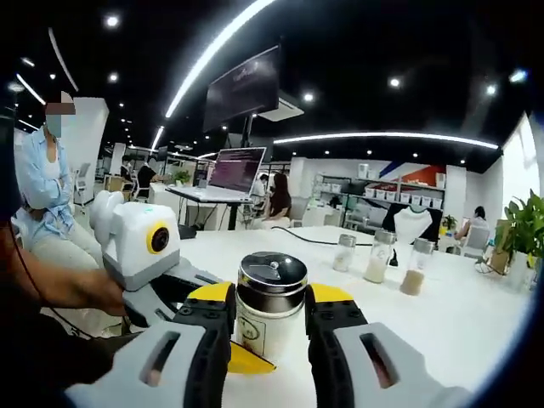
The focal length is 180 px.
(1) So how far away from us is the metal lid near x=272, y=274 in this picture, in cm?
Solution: 9.9
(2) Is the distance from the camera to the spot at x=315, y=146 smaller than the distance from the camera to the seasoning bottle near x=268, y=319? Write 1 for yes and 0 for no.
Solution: 0
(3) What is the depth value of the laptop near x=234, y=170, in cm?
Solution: 84.6
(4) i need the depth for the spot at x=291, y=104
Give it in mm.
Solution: 2791
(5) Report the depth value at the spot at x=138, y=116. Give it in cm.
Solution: 389.1
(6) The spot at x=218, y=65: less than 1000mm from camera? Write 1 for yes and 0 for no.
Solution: 0
